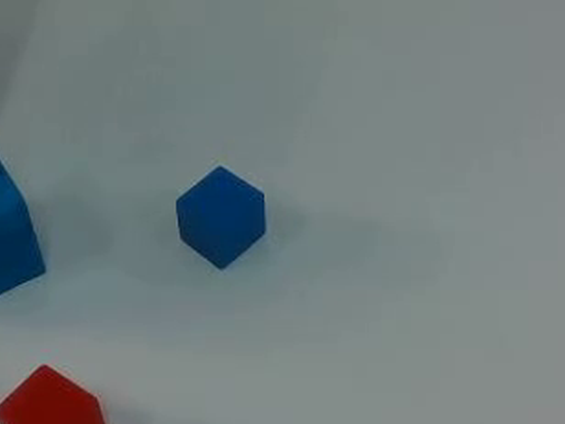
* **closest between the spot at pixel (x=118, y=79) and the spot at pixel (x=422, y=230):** spot at pixel (x=422, y=230)
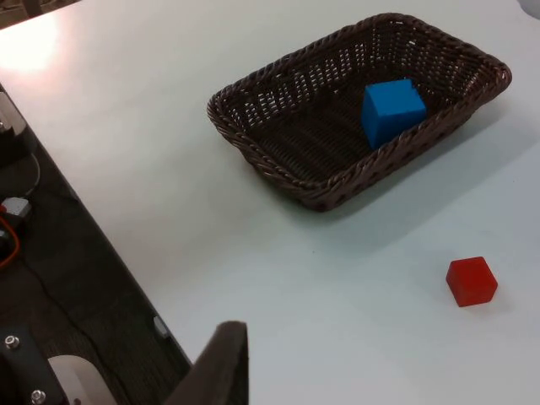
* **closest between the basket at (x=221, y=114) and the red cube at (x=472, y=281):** red cube
